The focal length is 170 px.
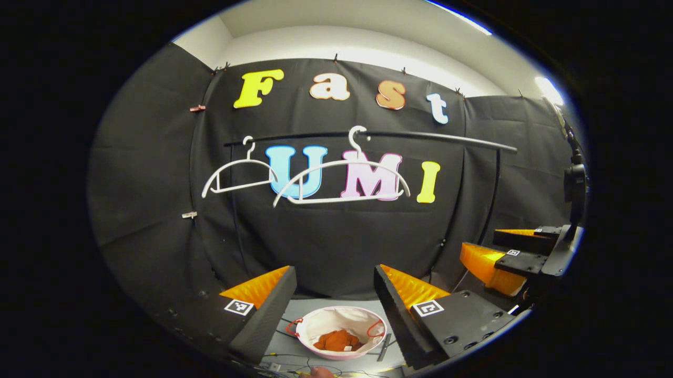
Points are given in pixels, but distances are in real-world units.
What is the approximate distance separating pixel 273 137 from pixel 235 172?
53.8 centimetres

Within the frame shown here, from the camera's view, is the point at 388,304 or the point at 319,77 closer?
the point at 388,304

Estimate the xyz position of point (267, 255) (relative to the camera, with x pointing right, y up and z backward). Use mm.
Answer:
(-456, -486, -991)

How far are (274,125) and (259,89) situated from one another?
33.3 cm

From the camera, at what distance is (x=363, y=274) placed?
1.067m

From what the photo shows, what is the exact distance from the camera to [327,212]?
0.953 meters

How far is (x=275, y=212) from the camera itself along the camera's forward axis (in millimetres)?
927

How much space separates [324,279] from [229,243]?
2.353 ft

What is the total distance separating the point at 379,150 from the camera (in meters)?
0.916

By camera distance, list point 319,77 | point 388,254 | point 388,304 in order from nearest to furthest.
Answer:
point 388,304
point 319,77
point 388,254

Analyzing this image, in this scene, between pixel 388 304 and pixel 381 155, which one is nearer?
pixel 388 304

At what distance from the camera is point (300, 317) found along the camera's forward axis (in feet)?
2.962

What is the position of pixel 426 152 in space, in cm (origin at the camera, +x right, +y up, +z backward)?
(59.0, 29.1, -95.5)

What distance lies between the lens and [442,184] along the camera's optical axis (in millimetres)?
1032

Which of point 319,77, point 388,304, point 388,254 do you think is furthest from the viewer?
point 388,254

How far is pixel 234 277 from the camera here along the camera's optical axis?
0.916m

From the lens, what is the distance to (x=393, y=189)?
3.208 ft

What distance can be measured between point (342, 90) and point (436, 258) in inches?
66.63

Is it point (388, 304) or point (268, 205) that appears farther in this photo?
point (268, 205)

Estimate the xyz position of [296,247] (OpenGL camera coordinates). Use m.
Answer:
(-0.244, -0.395, -0.985)

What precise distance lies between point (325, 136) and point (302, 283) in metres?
1.144

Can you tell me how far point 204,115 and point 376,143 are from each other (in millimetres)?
1138

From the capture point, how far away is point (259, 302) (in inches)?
3.19
